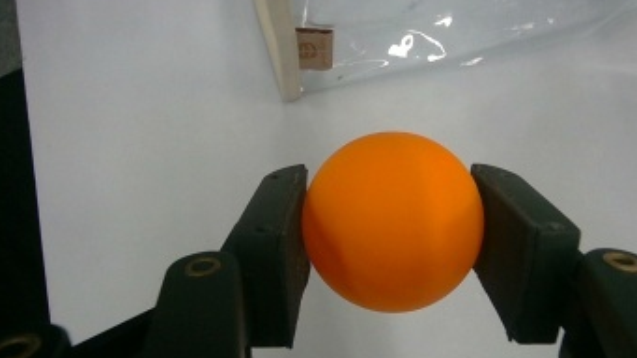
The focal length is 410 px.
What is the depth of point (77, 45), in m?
0.256
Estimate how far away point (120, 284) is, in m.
0.236
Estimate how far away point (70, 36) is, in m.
0.257
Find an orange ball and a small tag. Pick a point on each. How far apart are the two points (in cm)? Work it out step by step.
Orange ball: pixel (391, 207), depth: about 8.7 cm
Small tag: pixel (314, 38), depth: about 18.9 cm
Gap across the image: about 8.4 cm
Depth gap = 18.9 - 8.7 = 10.2 cm
Distance = sqrt(gap across the image^2 + depth gap^2) = sqrt(8.4^2 + 10.2^2) = 13.2 cm
